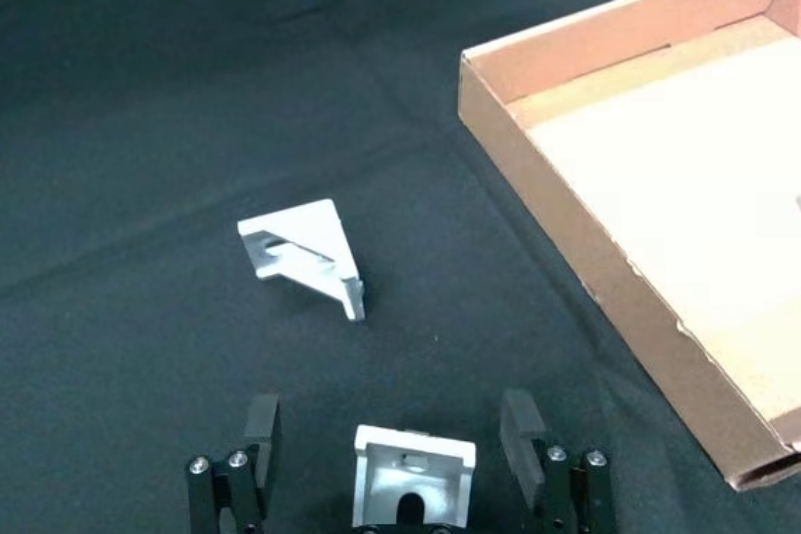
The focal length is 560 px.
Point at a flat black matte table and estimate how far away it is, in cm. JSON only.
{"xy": [70, 301], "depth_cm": 25.0}
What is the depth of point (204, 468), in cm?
13.1
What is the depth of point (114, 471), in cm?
20.5
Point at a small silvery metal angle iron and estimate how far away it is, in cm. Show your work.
Location: (413, 481)
Edge pixels: (356, 475), (471, 479)
Size in pixels = √((471 − 356)² + (479 − 475)²) = 115 px
Actual size ≈ 3.5 cm
Distance from the camera = focal length × actual size / size in pixels = 560 × 3.5 / 115 = 17.0 cm
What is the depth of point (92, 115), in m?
0.322
